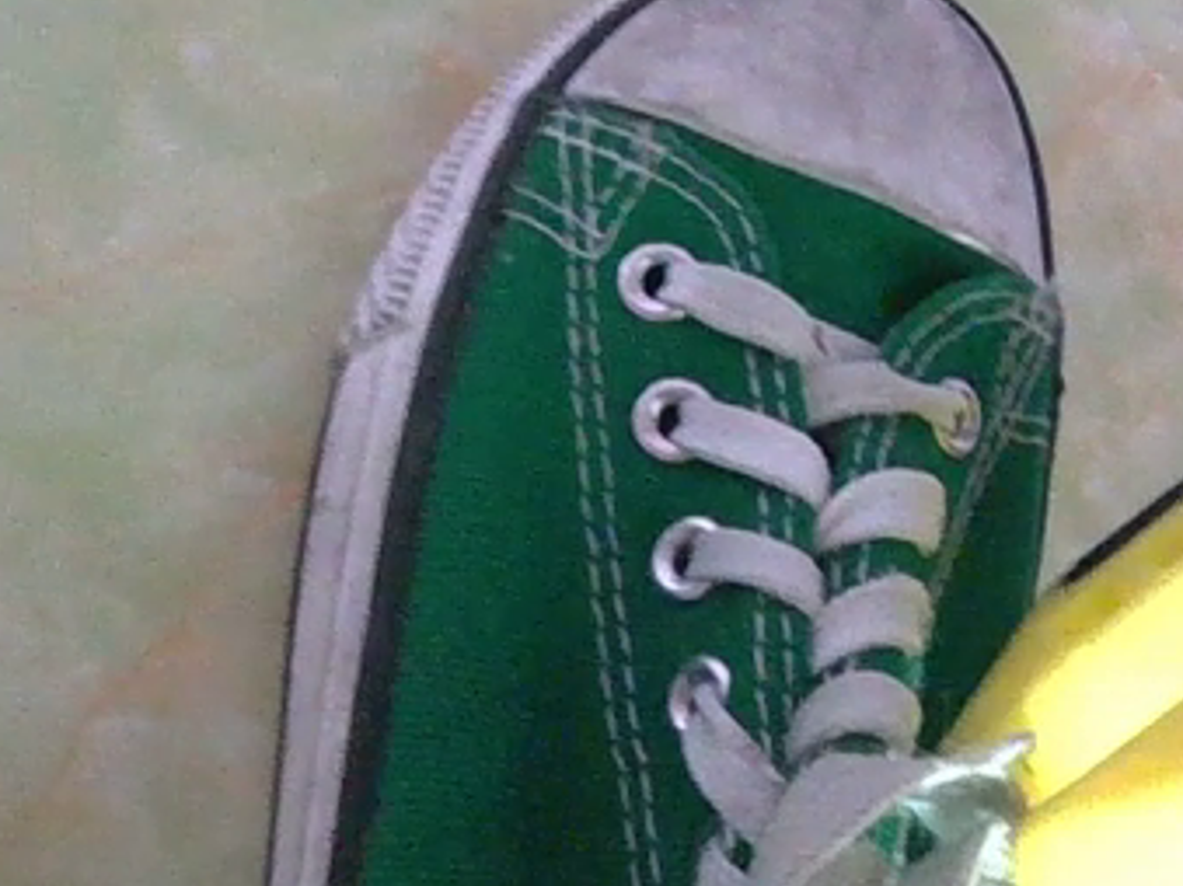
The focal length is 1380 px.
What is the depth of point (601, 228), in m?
0.160
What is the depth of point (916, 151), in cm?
18.2
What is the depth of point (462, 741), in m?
0.135
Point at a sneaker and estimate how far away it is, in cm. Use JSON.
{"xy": [682, 490], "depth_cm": 15.2}
